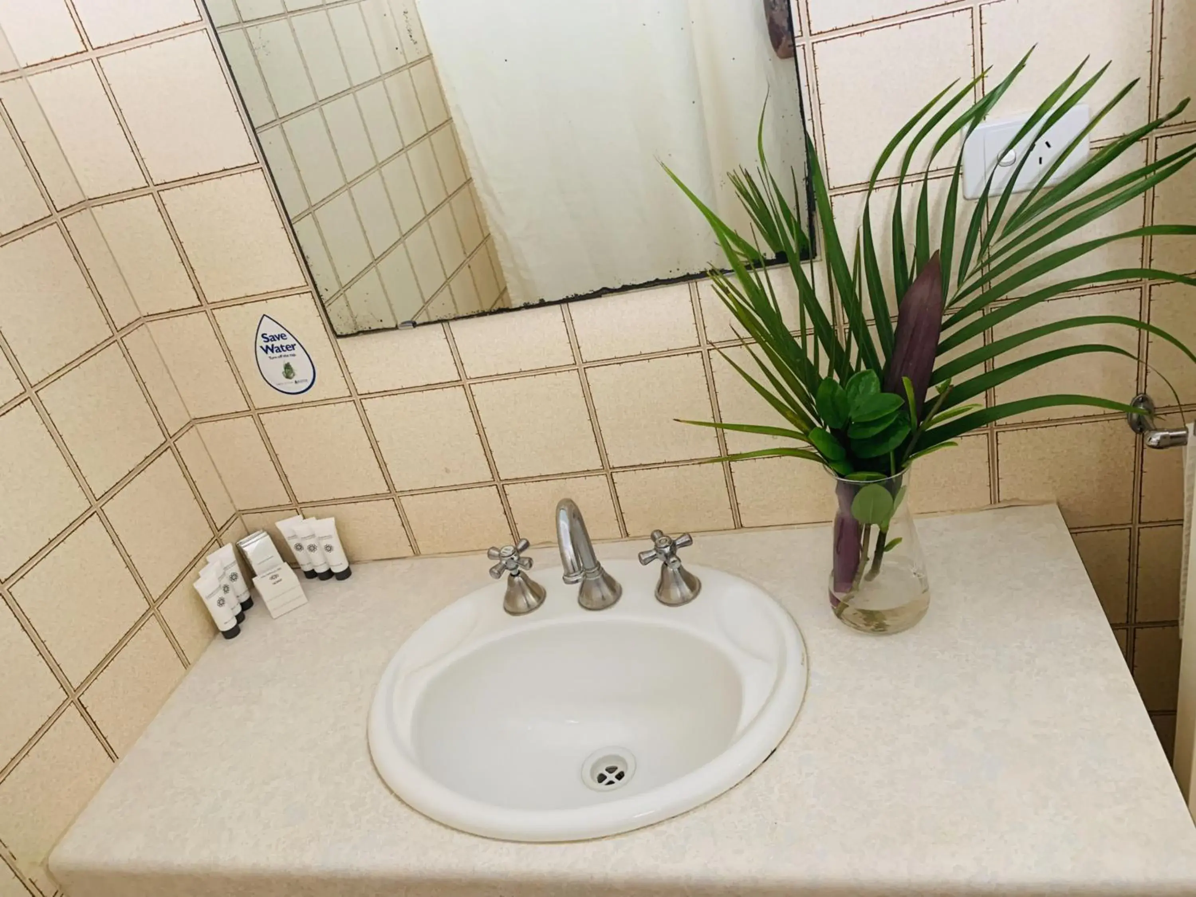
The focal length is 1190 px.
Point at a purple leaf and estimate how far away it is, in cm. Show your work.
Position in the image: (917, 334)
Edge pixels: (903, 396), (935, 252)
Size in pixels = √((935 − 903)² + (396 − 252)²) = 148 px
Real size ≈ 12.9 cm
Distance from the camera = focal length × real size ÷ size in pixels = 1190 × 12.9 ÷ 148 = 103.7 cm
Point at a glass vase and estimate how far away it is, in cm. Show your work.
Position in the image: (877, 557)
Edge pixels: (871, 480), (884, 633)
Size in pixels = √((884 − 871)² + (633 − 480)²) = 154 px
Real size ≈ 15.2 cm
Distance from the camera = focal length × real size ÷ size in pixels = 1190 × 15.2 ÷ 154 = 117.5 cm
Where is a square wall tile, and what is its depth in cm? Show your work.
Position in the image: (888, 81)
Edge pixels: (825, 163), (964, 10)
Size in pixels = √((964 − 825)² + (163 − 10)²) = 207 px
Real size ≈ 19.8 cm
Distance from the camera = focal length × real size ÷ size in pixels = 1190 × 19.8 ÷ 207 = 113.8 cm
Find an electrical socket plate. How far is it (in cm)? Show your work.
Position in the image: (1008, 160)
Edge pixels: (964, 170), (1087, 135)
Size in pixels = √((1087 − 964)² + (170 − 135)²) = 128 px
Real size ≈ 12.2 cm
Distance from the camera = focal length × real size ÷ size in pixels = 1190 × 12.2 ÷ 128 = 113.4 cm
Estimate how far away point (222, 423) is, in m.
1.442
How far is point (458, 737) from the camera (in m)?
1.296
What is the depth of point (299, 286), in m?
1.334
